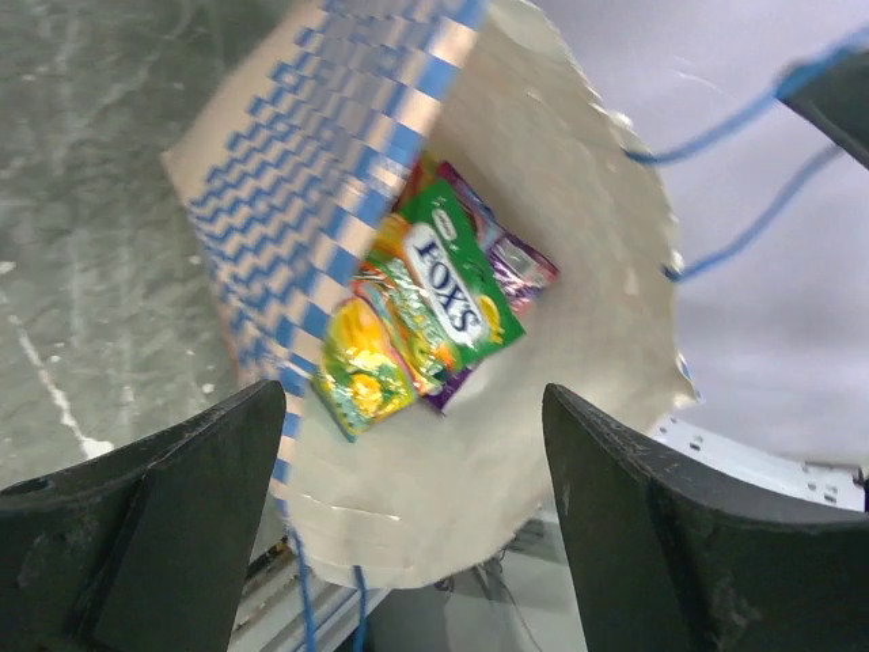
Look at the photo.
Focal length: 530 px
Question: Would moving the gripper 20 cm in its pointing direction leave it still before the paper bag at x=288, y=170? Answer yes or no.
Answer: no

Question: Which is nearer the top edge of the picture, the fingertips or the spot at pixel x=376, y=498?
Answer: the fingertips

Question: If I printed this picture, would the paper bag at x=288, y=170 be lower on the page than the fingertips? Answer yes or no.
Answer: no

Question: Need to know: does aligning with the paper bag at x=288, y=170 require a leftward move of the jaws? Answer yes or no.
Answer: yes

